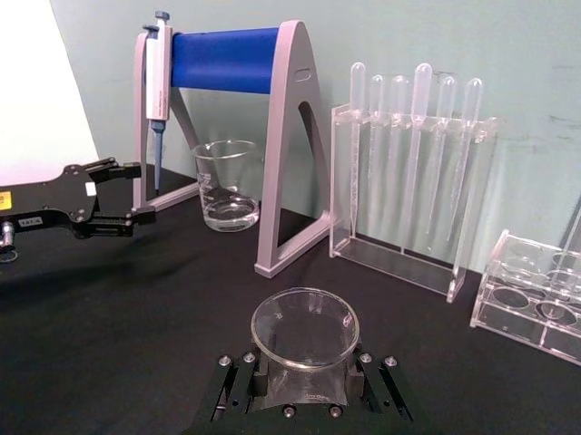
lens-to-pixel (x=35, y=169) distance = 0.92 meters
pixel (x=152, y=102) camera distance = 0.48 meters
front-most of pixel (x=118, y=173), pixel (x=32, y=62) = pixel (x=118, y=173)
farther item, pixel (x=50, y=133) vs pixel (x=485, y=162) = pixel (x=50, y=133)
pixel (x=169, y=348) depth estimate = 0.33 meters
